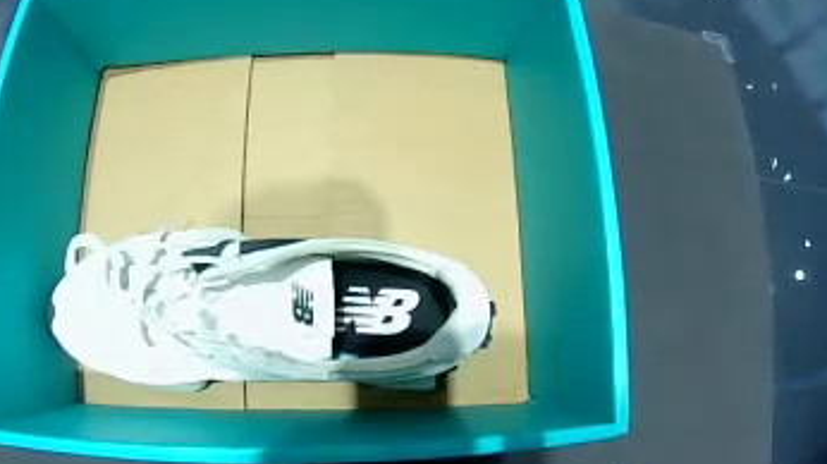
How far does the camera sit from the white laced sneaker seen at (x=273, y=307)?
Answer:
267 millimetres
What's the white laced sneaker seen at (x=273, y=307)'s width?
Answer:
76 millimetres
